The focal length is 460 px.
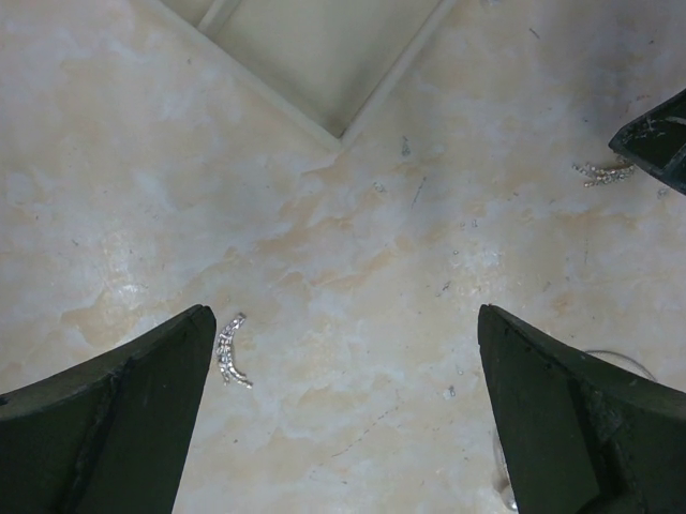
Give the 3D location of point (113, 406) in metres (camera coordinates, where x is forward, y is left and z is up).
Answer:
(0.085, 0.043, -0.028)

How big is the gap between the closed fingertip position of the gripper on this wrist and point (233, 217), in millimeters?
121

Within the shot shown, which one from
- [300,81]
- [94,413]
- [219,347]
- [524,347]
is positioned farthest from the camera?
[219,347]

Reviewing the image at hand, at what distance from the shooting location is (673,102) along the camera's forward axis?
8.36 inches

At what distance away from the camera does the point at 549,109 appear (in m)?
0.251

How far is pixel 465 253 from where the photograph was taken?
26.1cm

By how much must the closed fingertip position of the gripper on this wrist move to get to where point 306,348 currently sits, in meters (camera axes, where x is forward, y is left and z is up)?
(0.114, 0.021, -0.033)

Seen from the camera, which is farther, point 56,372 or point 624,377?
point 56,372

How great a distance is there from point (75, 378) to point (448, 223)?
0.205m

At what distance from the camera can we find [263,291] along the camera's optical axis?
255 millimetres

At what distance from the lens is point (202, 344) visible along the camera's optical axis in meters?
0.137

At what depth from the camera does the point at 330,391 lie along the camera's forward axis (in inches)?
10.60

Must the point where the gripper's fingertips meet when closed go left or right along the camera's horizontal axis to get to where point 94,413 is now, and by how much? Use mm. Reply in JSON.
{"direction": "left", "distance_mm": 43}

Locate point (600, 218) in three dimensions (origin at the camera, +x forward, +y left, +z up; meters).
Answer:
(0.266, -0.149, 0.022)

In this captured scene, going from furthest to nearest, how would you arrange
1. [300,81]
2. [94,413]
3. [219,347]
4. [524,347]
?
1. [219,347]
2. [300,81]
3. [524,347]
4. [94,413]

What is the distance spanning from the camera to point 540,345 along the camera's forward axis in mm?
105

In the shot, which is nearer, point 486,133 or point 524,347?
point 524,347

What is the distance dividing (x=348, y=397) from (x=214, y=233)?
4.77 inches

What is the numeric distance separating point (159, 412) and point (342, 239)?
159mm

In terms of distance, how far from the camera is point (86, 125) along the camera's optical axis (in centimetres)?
23.3

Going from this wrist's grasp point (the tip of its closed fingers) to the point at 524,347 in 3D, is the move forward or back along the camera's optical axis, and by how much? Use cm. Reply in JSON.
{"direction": "back", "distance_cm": 3.9}

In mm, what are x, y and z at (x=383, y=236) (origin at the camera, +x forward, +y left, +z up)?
(254, -22, 11)

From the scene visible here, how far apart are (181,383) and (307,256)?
0.139 metres

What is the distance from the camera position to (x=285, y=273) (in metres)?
0.255

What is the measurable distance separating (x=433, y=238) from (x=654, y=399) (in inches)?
7.29

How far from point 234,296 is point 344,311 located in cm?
6.2

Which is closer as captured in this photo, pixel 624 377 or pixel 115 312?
pixel 624 377
